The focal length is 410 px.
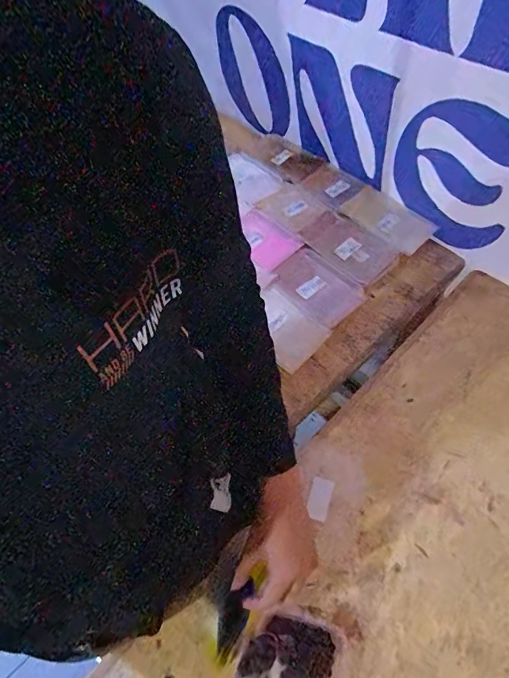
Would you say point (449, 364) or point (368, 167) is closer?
point (449, 364)

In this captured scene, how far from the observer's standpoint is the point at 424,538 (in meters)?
0.62

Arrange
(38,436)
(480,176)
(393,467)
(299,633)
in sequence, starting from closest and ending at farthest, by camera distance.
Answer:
(38,436)
(299,633)
(393,467)
(480,176)

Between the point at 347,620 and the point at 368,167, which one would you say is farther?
the point at 368,167

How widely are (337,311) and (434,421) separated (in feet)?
0.87

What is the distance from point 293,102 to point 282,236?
364 mm

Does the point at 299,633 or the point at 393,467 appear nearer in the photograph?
the point at 299,633

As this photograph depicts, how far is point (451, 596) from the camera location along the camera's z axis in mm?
578

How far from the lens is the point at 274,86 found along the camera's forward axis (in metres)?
1.01

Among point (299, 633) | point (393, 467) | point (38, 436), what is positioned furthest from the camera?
point (393, 467)

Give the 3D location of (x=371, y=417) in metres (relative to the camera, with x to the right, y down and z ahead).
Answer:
(0.207, 0.139, 0.718)

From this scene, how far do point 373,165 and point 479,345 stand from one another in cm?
45.7

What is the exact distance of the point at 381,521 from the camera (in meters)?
0.63

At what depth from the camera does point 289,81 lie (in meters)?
0.95

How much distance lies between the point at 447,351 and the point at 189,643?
2.136 feet

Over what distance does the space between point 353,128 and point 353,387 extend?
1.877 feet

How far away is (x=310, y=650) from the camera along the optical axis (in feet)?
1.79

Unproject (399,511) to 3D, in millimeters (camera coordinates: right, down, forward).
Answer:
(228, 270, 637)

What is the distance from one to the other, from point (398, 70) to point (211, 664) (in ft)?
3.19

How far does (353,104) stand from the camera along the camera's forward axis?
84.5cm

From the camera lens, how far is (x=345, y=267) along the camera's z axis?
0.85 meters

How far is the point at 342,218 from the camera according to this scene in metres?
0.93

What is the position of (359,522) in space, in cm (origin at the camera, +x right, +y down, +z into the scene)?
(16.4, 28.6, 63.2)
